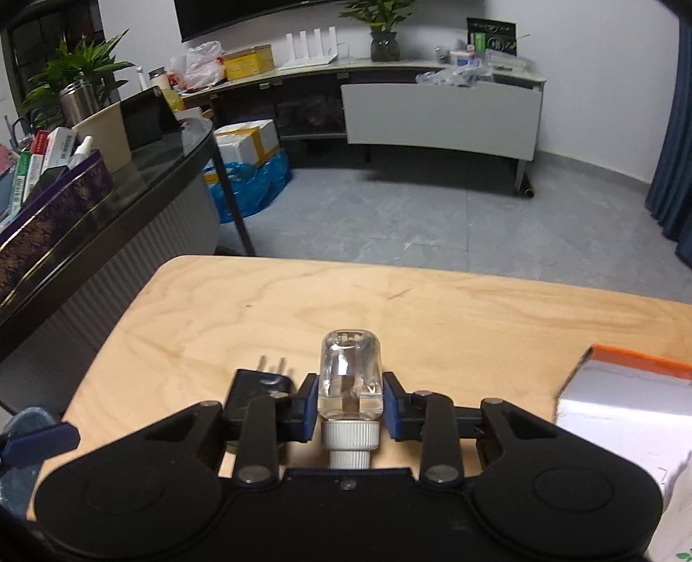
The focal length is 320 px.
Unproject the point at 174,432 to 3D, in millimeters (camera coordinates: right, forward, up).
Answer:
(-47, 73, -34)

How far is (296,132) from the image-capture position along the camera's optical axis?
1097 millimetres

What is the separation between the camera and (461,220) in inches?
36.01

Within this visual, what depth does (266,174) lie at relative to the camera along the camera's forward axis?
1017 millimetres

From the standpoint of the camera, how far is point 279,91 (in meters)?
0.976

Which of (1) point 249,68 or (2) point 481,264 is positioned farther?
(1) point 249,68

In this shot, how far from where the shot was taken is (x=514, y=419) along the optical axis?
0.078m

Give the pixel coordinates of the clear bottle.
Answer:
(350, 376)

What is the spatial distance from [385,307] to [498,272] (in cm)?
65.5

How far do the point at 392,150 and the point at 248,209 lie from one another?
68.0 cm

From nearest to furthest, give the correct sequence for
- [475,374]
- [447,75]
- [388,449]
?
[388,449] → [475,374] → [447,75]

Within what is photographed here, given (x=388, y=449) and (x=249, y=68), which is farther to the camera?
(x=249, y=68)

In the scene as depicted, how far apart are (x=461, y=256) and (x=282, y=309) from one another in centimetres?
69.1

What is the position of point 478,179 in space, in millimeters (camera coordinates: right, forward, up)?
(490, 1080, 471)

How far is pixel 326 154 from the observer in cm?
131.8

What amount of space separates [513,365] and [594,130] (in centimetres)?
148.7

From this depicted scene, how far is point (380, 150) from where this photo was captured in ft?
4.205

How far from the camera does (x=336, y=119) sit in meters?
1.036
